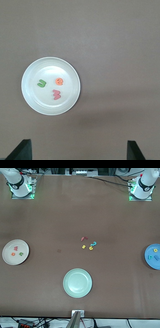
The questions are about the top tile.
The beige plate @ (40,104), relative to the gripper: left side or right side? Left.
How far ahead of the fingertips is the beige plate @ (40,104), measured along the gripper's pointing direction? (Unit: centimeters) 40 centimeters ahead.
